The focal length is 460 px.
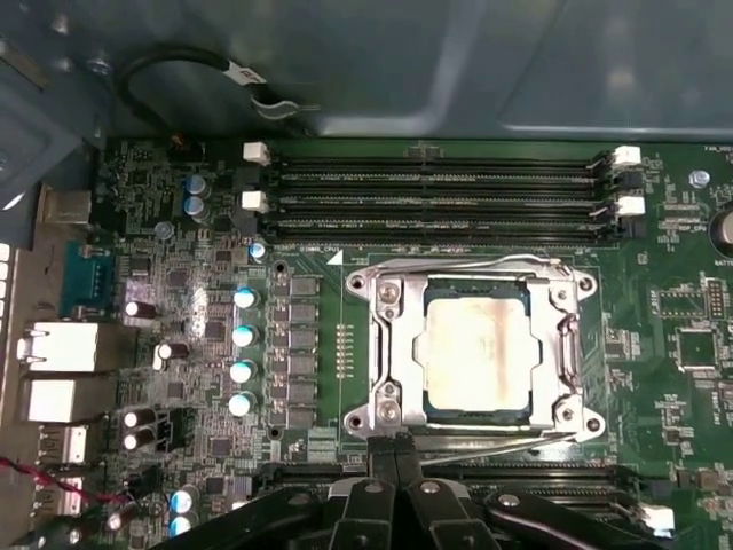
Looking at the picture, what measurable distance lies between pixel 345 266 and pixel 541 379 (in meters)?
0.089

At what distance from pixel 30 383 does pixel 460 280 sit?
16.1 centimetres

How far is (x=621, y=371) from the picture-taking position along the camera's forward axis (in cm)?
18.2

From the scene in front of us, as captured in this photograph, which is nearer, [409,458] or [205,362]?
[409,458]

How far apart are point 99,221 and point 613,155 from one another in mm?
202

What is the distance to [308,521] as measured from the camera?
0.101 meters

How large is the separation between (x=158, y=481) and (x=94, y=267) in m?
0.088

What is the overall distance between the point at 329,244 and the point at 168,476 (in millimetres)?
111

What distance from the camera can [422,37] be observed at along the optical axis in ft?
0.449

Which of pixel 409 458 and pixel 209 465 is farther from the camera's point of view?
pixel 209 465

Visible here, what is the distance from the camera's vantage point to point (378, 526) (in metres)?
0.090

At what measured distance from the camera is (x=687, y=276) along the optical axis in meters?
0.188

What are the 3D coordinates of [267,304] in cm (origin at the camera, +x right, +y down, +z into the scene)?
(-3.9, 1.0, 18.6)

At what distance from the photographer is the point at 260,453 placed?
0.584ft

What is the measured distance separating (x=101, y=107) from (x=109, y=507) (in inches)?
5.69

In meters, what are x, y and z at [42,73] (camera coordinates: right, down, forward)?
(-0.090, -0.058, 0.126)

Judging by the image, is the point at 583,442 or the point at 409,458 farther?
the point at 583,442

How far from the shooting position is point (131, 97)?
15.1 centimetres

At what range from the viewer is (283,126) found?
7.47 inches

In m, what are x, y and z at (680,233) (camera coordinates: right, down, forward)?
(0.134, -0.020, 0.190)

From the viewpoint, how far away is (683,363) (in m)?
0.183
